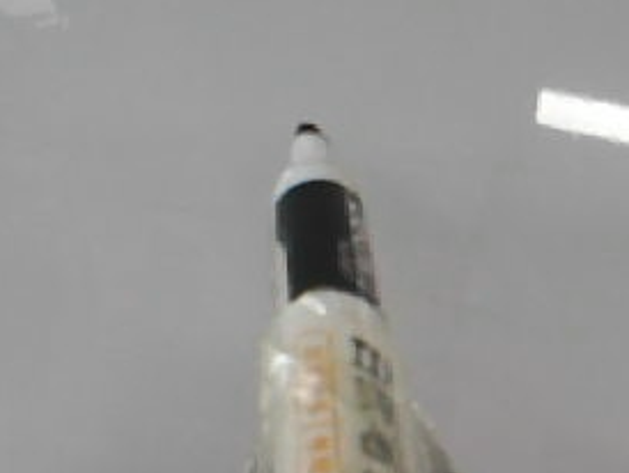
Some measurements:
how far is the surface at (198, 467) from the surface at (35, 171) in real life
Options: 6 inches | 3 inches
3 inches
How far from the camera would you say the surface at (152, 104) is?
Options: 11 inches | 51 inches | 24 inches | 5 inches
11 inches
Is the camera more than 6 inches away from the surface at (35, 171)?
Options: Yes | No
Yes
Say the depth of the surface at (249, 228).
Options: 11 inches | 6 inches
11 inches
the camera and the surface at (198, 467) more than 18 inches apart?
Options: Yes | No
No
How far off is the surface at (393, 226) from whoever took this picture?
Options: 5 inches | 11 inches
11 inches
Could you estimate how far the surface at (506, 53) is from the camera?
Options: 10 inches | 20 inches | 37 inches | 70 inches
10 inches
What distance separates the surface at (196, 442) from the camera?
Options: 7 inches | 5 inches | 11 inches
11 inches
